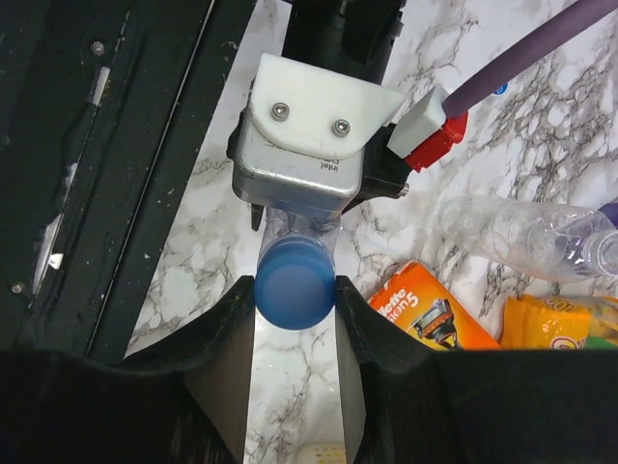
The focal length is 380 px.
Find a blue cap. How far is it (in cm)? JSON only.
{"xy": [294, 277], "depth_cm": 13.8}
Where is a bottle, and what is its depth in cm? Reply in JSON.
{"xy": [547, 241], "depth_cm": 28.2}
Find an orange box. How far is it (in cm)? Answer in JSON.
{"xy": [412, 300], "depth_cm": 42.4}
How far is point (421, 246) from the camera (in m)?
0.438
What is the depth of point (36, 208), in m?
0.356
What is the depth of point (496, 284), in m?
0.465
